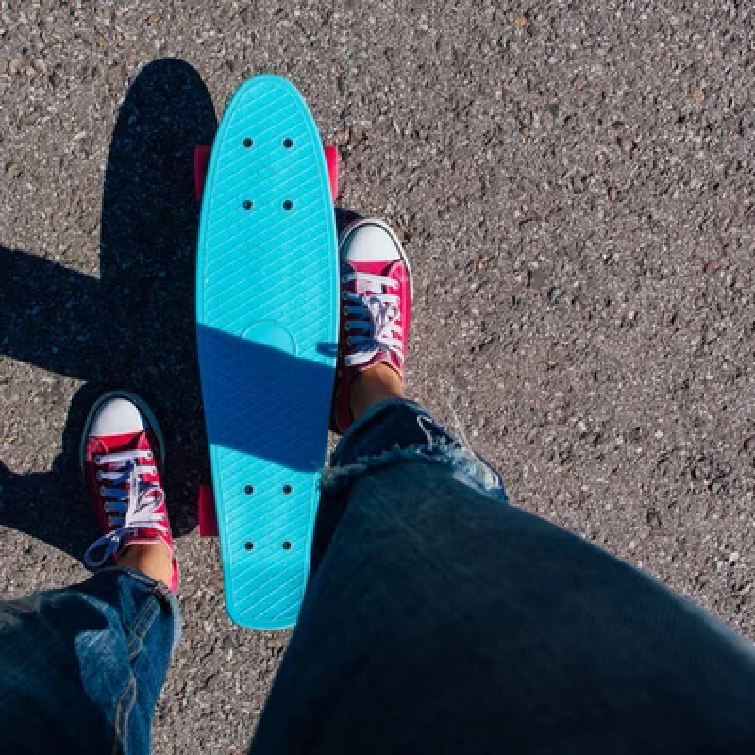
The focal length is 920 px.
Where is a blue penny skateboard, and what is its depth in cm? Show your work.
Pixel: (267, 340)
Edges: (263, 627), (267, 76)
Size in the image = √((267 - 263)² + (627 - 76)²) = 551 px
Real size ≈ 56.1 cm
Depth = focal length × real size / size in the image = 920 × 56.1 / 551 = 93.7 cm
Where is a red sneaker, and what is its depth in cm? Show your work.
Pixel: (370, 308)
Edges: (344, 431), (382, 221)
Size in the image = √((382 - 344)² + (431 - 221)²) = 213 px
Real size ≈ 22.4 cm
Depth = focal length × real size / size in the image = 920 × 22.4 / 213 = 96.8 cm
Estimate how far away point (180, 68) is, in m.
0.948
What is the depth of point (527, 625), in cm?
58.0
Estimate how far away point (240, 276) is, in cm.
93.2
